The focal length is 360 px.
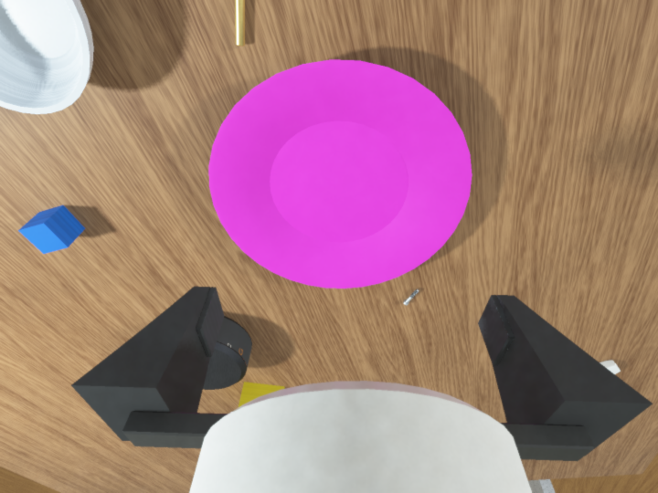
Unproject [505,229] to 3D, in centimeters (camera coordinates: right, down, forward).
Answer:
(12.8, -1.2, 25.9)

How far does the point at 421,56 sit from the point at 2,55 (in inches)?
8.56

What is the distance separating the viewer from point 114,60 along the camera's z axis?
0.636 feet

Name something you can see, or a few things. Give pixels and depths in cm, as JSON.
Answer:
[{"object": "bowl", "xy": [43, 54], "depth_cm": 18.9}, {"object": "plate", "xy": [340, 173], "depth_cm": 22.9}, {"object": "bolt", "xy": [410, 297], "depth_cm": 30.3}, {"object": "cube", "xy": [52, 229], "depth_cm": 24.5}]

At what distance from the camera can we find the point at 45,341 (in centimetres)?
36.8

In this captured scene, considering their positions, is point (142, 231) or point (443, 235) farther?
point (142, 231)

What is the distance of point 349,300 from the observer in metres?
0.313

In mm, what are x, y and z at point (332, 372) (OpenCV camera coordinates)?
(3, 138, 390)

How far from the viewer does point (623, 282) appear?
0.289 m

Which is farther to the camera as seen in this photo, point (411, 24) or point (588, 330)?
point (588, 330)

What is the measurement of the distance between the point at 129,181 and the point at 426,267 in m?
0.225

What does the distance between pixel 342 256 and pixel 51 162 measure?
0.204 meters

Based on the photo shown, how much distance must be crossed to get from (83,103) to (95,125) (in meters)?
0.013

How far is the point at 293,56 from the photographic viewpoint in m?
0.190

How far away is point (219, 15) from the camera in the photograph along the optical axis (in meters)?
0.179

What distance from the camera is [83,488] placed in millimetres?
681

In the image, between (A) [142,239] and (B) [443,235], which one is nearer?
(B) [443,235]

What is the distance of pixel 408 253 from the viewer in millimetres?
257
